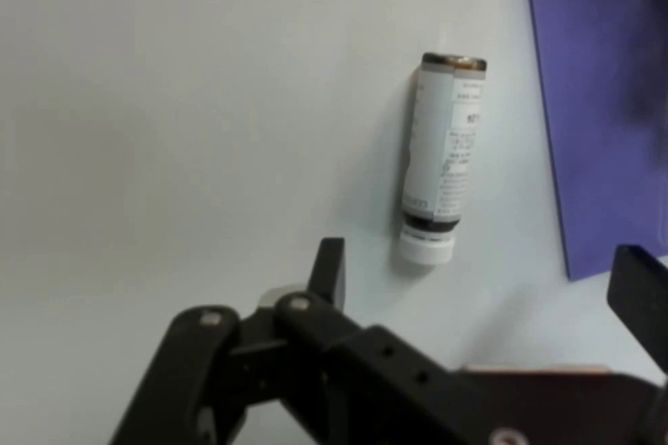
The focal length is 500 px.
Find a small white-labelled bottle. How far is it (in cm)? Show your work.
Position in the image: (444, 143)
Edge pixels: (426, 265), (454, 54)
Size in pixels = sqrt((454 - 426)^2 + (265 - 54)^2) = 213 px
Real size: about 7.9 cm
Depth = focal length * real size / size in pixels = 500 * 7.9 / 213 = 18.5 cm
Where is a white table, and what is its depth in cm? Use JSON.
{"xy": [153, 160], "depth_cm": 18.8}
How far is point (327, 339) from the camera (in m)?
0.099
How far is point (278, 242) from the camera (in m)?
0.204
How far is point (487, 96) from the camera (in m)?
0.197
